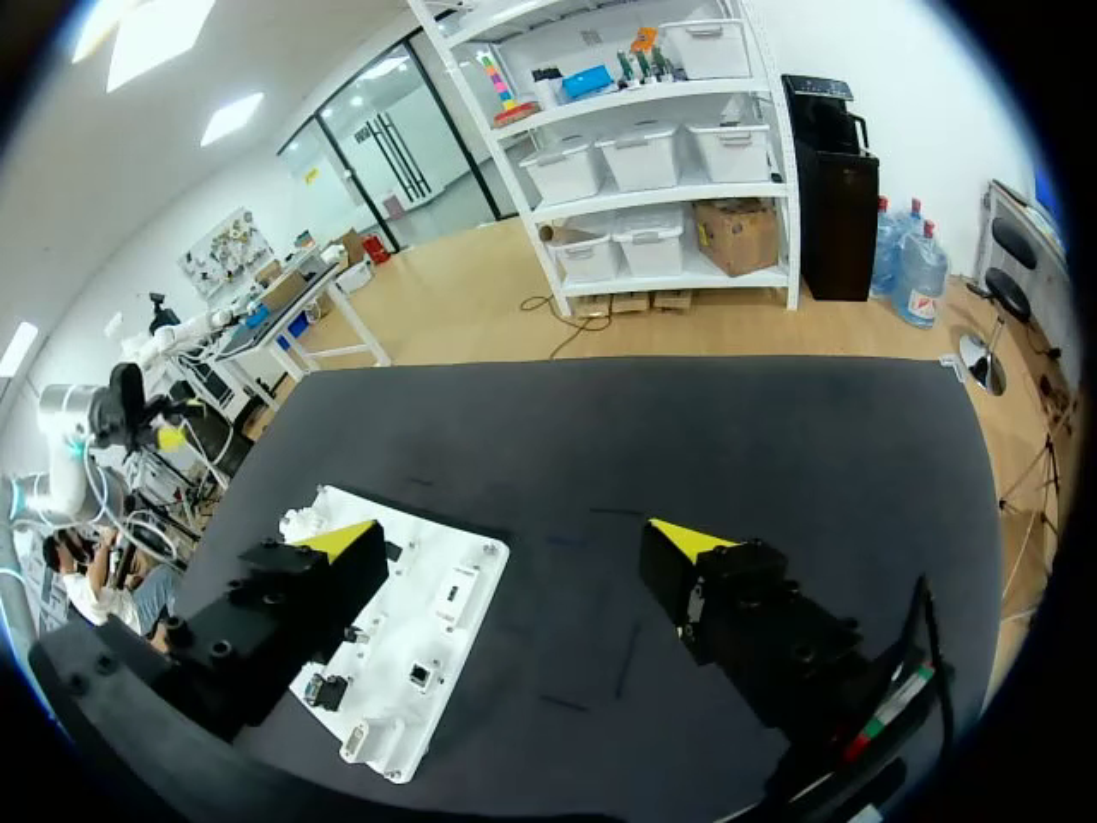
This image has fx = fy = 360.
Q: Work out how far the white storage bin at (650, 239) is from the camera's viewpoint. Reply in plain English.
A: Around 131.4 centimeters.
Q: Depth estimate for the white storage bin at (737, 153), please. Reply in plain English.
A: Approximately 86.9 centimeters.
